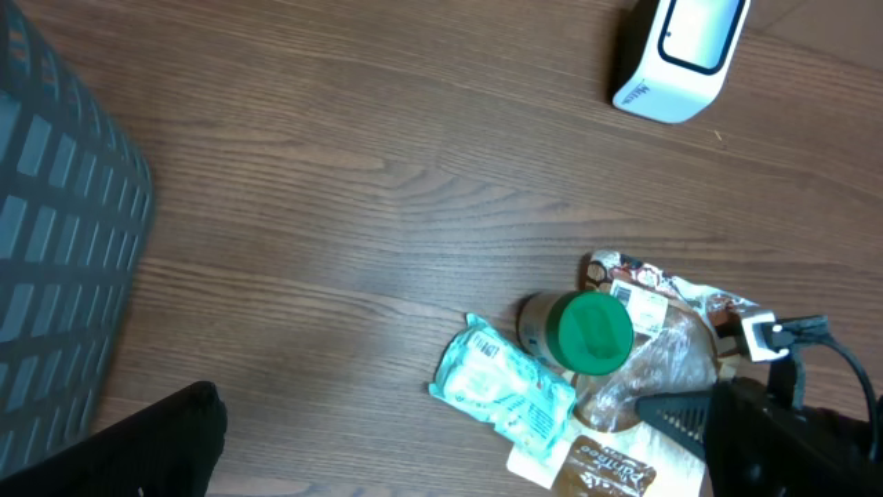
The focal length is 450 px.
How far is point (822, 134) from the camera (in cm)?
52.9
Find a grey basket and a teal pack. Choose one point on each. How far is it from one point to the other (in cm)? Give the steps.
Grey basket: pixel (75, 174), depth: about 24.1 cm
Teal pack: pixel (494, 381), depth: about 38.9 cm
Difference across the image: about 29.0 cm
Depth difference = 38.9 - 24.1 = 14.8 cm
Total distance = sqrt(difference across the image^2 + depth difference^2) = sqrt(29.0^2 + 14.8^2) = 32.6 cm
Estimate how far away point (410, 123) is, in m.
0.422
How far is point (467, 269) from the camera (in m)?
0.418
